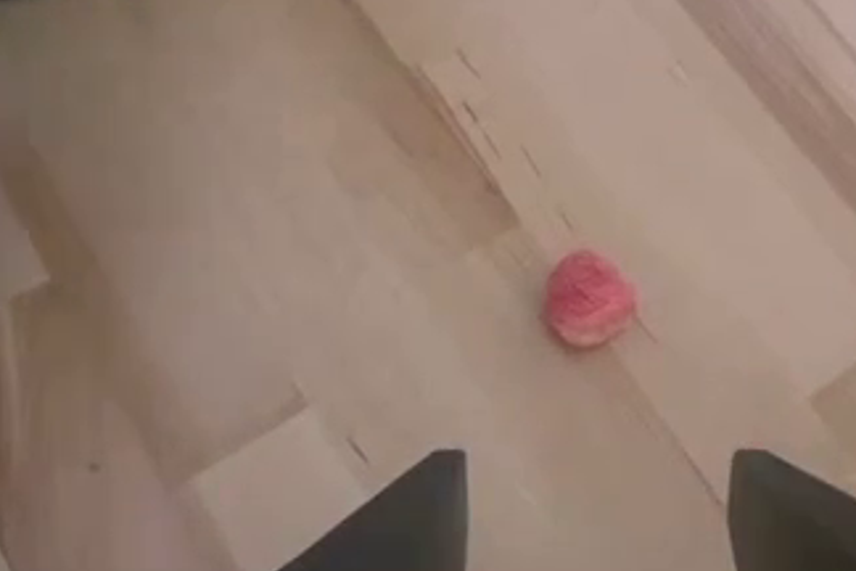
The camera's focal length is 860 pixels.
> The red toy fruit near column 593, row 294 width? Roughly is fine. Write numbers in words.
thirty millimetres
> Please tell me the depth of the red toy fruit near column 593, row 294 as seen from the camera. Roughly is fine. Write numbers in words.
two hundred seventy-one millimetres
